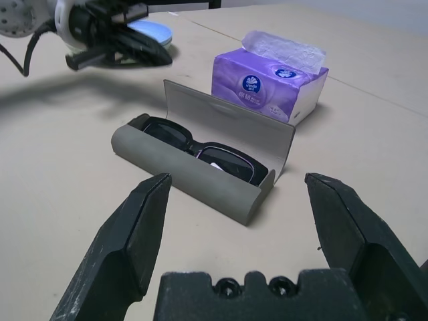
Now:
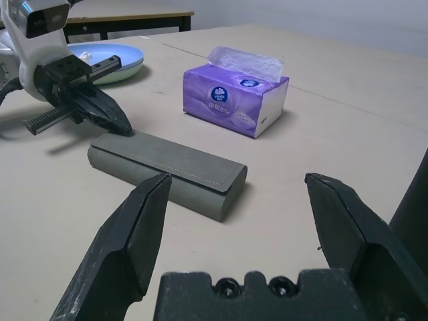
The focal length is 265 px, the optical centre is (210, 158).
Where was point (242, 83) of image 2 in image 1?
[277, 74]
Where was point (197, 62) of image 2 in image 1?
[227, 44]
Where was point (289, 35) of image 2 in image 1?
[327, 17]
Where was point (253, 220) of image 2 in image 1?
[280, 226]
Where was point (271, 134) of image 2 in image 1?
[304, 129]
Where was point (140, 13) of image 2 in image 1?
out of view
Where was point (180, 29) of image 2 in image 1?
[209, 6]
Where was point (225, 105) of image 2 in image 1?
[256, 96]
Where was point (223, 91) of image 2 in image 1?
[255, 81]
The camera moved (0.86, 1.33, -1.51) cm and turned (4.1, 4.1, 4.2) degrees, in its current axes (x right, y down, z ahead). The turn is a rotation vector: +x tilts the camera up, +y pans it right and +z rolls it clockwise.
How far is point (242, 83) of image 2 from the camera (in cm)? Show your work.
Match in image 1: (277, 74)
Lens distortion: small
With the camera's turn undone = (277, 74) rotated by (-4.1, -4.1, -4.2) degrees = (251, 92)
Disparity in x = 251 - 242 = 9 px, too small to triangulate
Estimated depth ~ 32.6 cm
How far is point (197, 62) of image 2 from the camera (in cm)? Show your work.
Match in image 1: (227, 44)
Lens distortion: small
With the camera's turn undone = (227, 44) rotated by (-4.1, -4.1, -4.2) degrees = (200, 66)
Disparity in y = 66 - 62 = 4 px, too small to triangulate
Estimated depth ~ 62.1 cm
